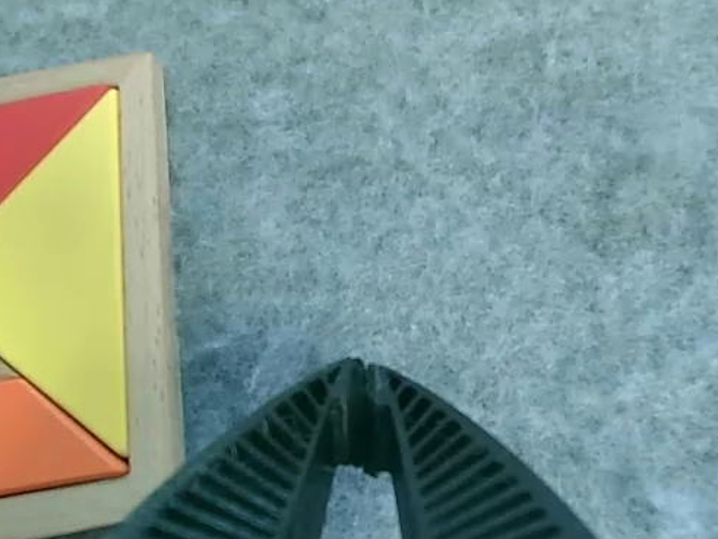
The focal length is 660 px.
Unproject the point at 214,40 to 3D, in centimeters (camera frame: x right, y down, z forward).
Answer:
(-4.2, -6.7, 19.4)

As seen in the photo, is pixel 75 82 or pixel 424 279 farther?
pixel 75 82

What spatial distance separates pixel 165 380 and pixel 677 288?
123mm

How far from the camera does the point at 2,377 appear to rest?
6.14 inches

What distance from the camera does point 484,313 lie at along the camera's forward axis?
15.9 centimetres

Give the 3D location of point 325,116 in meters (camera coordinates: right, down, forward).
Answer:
(-0.009, -0.042, 0.181)

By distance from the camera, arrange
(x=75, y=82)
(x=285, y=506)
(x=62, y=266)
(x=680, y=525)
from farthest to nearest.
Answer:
(x=75, y=82)
(x=62, y=266)
(x=680, y=525)
(x=285, y=506)

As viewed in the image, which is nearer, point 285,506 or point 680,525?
point 285,506

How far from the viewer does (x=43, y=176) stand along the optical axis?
0.567 ft

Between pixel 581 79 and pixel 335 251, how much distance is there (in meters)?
0.083

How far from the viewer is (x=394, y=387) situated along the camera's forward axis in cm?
12.1

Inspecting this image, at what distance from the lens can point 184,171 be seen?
180 mm

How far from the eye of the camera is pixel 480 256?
0.536 feet

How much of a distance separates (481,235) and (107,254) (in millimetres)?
91

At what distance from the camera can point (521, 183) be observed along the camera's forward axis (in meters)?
0.169

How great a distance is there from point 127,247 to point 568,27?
0.434ft

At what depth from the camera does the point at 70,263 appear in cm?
16.4

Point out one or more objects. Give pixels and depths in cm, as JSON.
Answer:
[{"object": "grey bench", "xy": [579, 123], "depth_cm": 17.2}]
